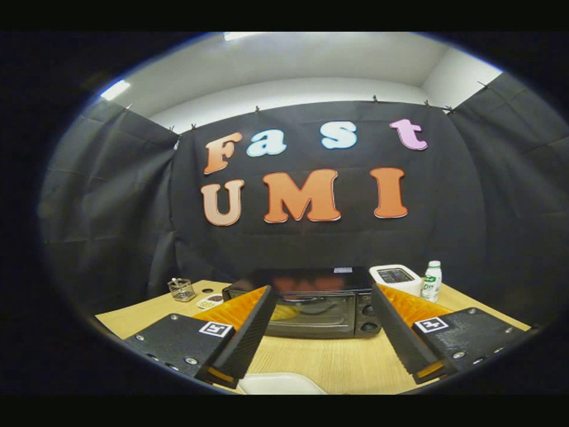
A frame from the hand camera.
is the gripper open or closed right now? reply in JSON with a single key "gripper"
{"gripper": "open"}
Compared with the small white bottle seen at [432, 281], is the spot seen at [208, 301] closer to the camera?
No
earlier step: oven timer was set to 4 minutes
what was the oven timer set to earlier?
The oven timer was set to 4 minutes.
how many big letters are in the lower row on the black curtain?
There are three letters in the lower row.
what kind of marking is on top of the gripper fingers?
Each finger has a square black-and-white fiducial-style tag on it.
